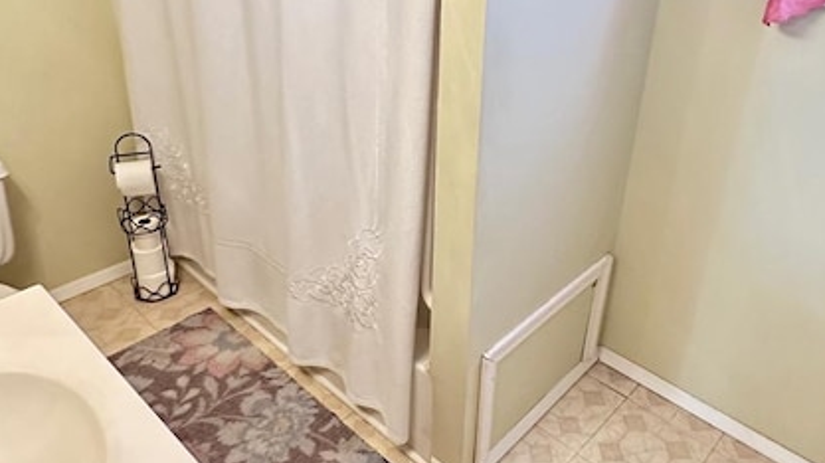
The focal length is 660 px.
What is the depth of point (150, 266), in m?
2.312
